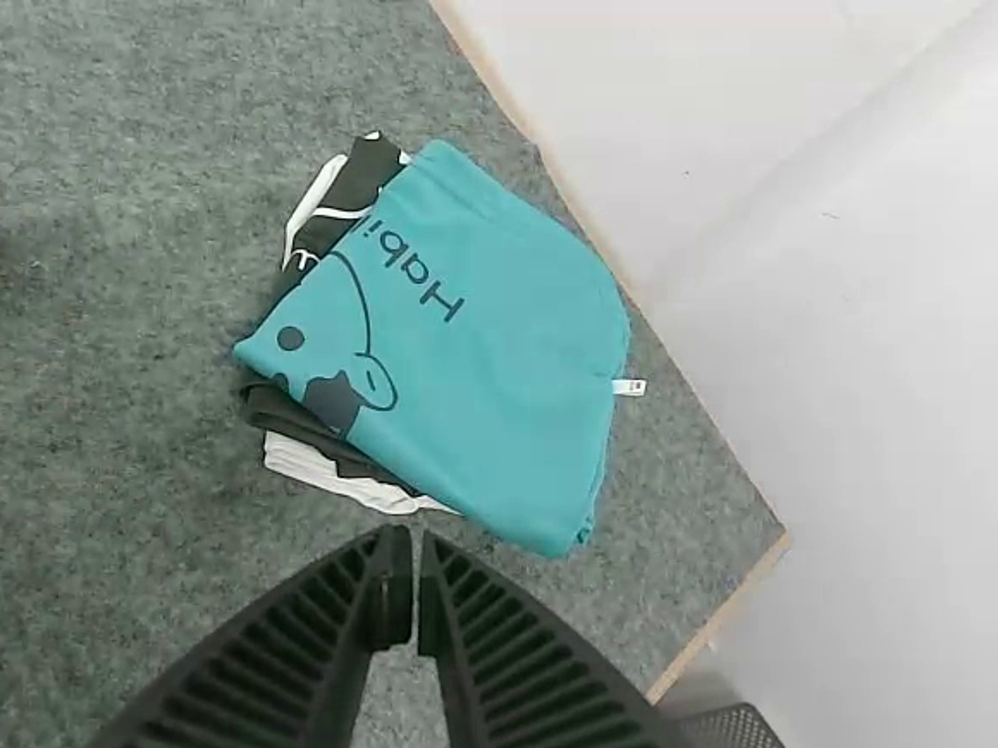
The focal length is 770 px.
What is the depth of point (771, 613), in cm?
57.4
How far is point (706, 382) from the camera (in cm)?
52.7
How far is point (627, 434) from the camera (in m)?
0.441
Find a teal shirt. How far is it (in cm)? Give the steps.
Pixel: (474, 336)
Edge pixels: (338, 246), (604, 444)
Span in the image = √((604 - 338)² + (444 - 246)²) = 332 px
Physical span ≈ 13.9 cm
Distance from the camera = focal length × physical span / span in the image = 770 × 13.9 / 332 = 32.2 cm
